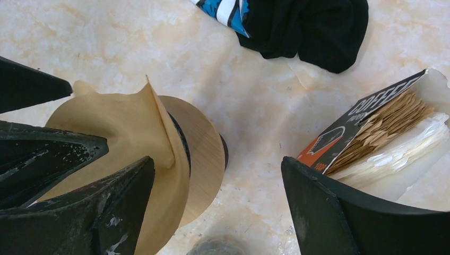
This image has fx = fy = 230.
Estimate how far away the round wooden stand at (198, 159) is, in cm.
19.7
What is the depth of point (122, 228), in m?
0.101
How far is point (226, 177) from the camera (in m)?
0.336
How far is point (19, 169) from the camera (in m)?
0.120
